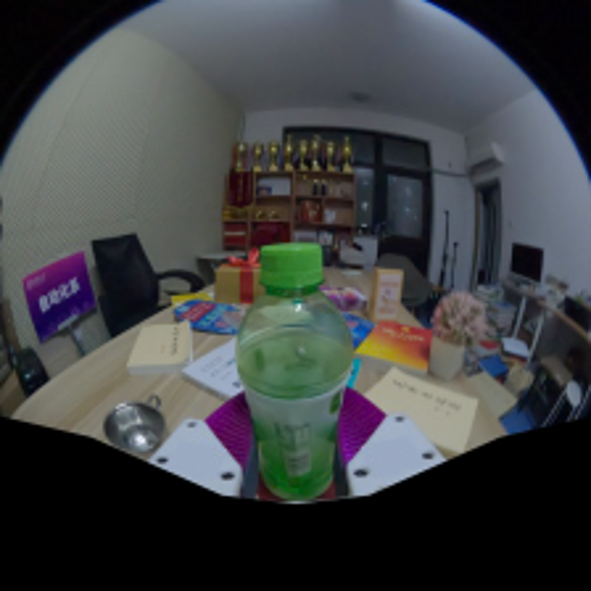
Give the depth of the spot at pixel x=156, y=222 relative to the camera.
172.7 centimeters
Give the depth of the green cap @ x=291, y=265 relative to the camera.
8.6 centimeters
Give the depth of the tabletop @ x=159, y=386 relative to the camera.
30.9 centimeters
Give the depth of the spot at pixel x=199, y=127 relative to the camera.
190.0 centimeters
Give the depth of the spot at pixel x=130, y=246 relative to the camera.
125.8 centimeters
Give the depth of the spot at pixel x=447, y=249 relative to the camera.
294.5 centimeters
